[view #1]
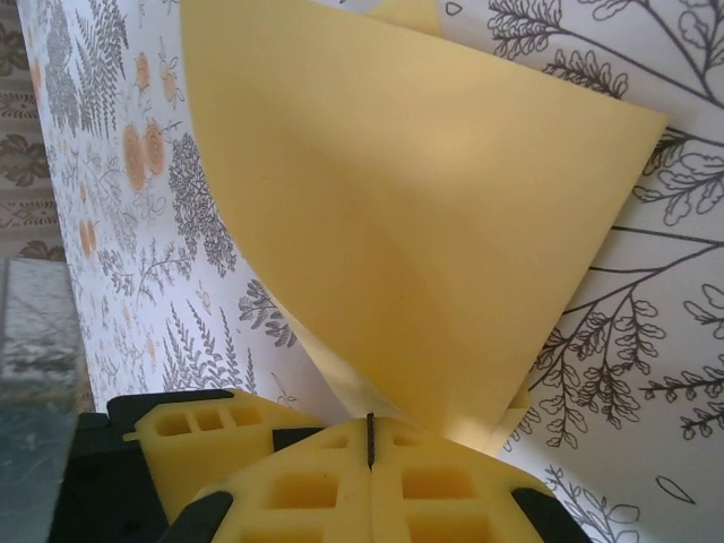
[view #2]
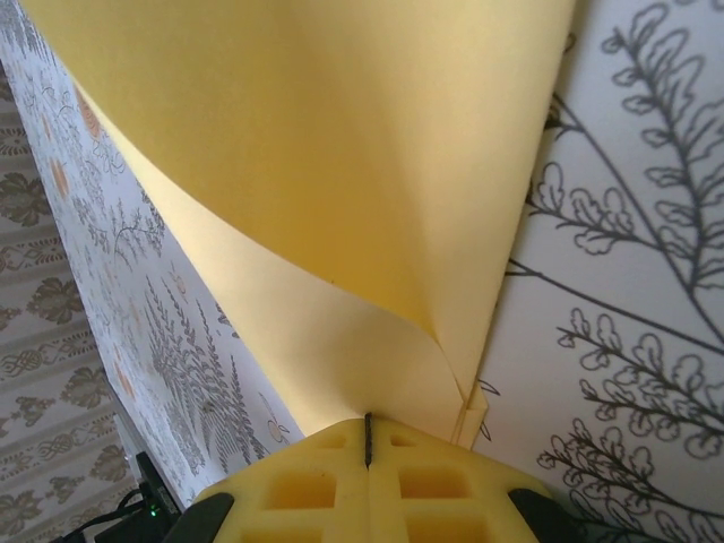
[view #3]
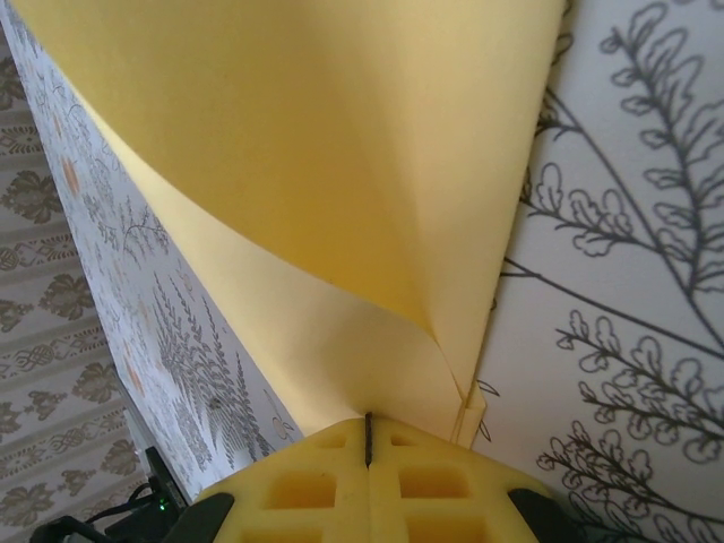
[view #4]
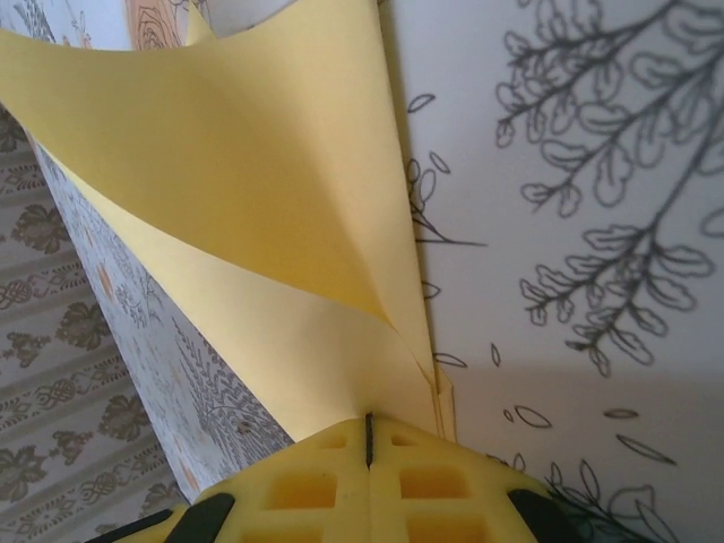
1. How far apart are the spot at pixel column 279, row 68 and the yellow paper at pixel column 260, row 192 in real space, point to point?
About 0.8 inches
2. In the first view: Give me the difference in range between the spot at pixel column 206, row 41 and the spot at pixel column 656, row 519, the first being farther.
About 2.1 inches
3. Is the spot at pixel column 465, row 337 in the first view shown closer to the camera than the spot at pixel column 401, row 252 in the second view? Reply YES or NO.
NO
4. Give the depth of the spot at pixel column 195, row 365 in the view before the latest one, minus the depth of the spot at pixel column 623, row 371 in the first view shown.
5.4 inches
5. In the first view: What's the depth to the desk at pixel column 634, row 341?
About 3.0 inches
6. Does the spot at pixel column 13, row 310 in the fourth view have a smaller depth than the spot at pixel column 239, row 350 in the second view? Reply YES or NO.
NO
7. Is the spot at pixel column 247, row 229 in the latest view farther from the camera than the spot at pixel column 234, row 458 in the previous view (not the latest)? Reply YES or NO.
NO
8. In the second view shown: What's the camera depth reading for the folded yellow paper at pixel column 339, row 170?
About 2.7 inches
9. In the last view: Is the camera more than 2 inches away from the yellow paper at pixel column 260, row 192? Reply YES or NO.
YES
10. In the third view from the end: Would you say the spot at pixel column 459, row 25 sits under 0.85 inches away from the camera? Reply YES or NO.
NO
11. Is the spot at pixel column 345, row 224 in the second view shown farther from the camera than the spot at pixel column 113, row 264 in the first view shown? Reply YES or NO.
NO
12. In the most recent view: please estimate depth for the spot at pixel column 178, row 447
About 16.5 inches
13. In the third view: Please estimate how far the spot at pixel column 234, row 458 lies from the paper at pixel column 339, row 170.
About 7.2 inches
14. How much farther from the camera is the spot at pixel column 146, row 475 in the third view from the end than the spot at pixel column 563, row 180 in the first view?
15.5 inches
